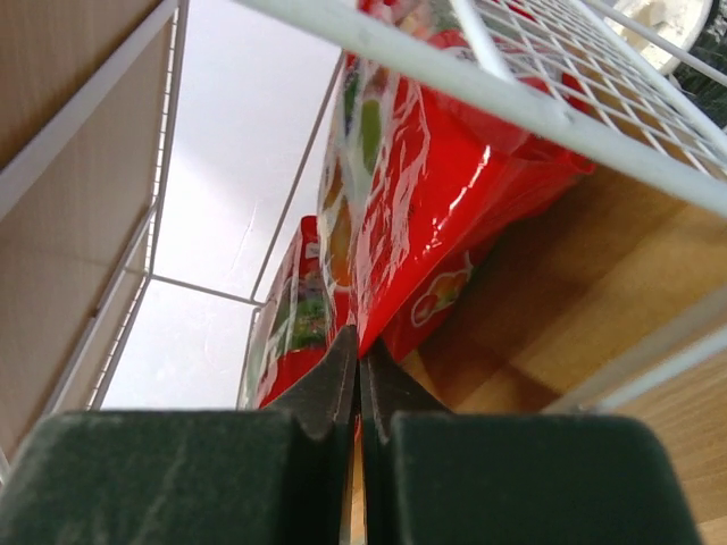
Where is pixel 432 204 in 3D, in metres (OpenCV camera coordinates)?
(0.014, -0.015, 0.091)

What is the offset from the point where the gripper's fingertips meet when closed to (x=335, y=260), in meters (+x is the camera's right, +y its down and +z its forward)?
(-0.009, -0.026, 0.022)

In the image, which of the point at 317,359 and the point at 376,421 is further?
the point at 317,359

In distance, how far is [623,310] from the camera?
0.116 m

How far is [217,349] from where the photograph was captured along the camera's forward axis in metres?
0.649

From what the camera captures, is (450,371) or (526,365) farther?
(450,371)

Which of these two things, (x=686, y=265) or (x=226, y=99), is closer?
(x=686, y=265)

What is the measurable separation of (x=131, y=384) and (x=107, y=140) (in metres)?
0.544

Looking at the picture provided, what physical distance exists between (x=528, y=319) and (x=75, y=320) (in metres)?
0.197

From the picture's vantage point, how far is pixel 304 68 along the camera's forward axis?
609 mm

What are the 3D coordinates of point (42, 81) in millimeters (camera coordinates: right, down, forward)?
(-80, -49, 110)

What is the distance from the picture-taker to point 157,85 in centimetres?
23.2

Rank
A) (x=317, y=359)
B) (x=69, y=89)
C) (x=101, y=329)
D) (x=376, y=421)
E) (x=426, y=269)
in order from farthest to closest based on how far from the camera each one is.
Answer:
(x=101, y=329)
(x=317, y=359)
(x=69, y=89)
(x=426, y=269)
(x=376, y=421)

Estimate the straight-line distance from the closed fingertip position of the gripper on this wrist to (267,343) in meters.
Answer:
0.109

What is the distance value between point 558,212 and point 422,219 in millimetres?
75

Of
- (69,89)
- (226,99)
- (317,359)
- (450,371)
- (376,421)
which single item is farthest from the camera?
(226,99)

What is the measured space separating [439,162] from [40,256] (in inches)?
5.18

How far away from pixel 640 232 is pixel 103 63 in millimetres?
173

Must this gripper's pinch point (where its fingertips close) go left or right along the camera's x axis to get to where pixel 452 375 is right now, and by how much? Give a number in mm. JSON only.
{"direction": "right", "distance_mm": 38}

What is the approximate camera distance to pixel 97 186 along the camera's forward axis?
180 mm

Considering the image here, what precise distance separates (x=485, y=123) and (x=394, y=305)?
0.043 metres

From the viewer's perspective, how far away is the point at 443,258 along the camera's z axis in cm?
9.9

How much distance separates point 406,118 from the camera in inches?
4.31

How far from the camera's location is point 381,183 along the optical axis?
0.398 ft

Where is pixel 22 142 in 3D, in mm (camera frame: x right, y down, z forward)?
(-84, -33, 108)

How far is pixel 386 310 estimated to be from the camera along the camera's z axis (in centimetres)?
10.3

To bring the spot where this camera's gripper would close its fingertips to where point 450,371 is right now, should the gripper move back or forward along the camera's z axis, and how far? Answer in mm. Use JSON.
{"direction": "forward", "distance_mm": 36}
